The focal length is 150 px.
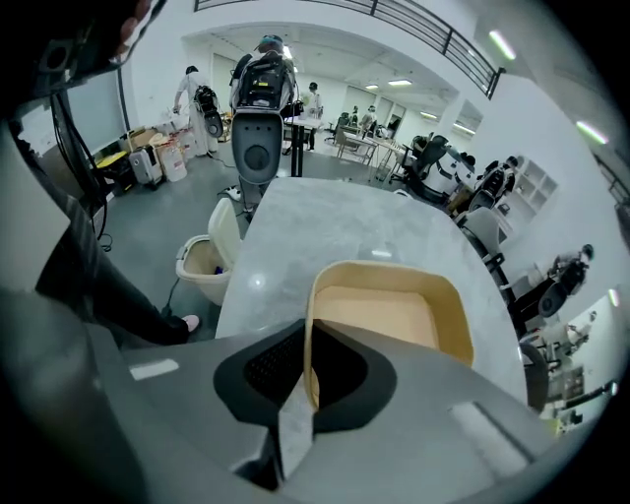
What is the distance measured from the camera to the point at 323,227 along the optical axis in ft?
0.827

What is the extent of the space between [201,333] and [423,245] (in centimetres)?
109.5

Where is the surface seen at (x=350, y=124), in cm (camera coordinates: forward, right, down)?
(427.6, 139.4, -437.0)

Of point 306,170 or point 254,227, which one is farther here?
point 306,170

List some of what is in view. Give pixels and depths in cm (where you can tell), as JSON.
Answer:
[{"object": "shallow tan tray", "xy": [379, 319]}, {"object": "grey marble table", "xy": [326, 231], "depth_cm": 24.8}, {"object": "cream bin", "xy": [202, 265], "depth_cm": 66.9}]

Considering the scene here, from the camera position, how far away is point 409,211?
36.8 centimetres

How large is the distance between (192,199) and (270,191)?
1.606 metres

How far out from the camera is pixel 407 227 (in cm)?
31.1

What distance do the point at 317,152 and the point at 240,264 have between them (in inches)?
134.11

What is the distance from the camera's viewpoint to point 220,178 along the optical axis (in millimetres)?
1615

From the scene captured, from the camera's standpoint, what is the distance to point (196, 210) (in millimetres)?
1214

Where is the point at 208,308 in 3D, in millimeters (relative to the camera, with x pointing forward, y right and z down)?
(775, -635, 371)

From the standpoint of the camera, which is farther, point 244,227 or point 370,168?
point 370,168

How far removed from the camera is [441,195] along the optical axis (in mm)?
2328

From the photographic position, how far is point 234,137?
0.715 meters

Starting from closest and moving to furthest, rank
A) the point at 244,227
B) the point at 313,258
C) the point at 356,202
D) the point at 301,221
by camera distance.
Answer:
the point at 313,258 → the point at 301,221 → the point at 356,202 → the point at 244,227

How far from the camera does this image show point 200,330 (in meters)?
0.692

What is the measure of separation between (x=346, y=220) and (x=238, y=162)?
3.047 ft
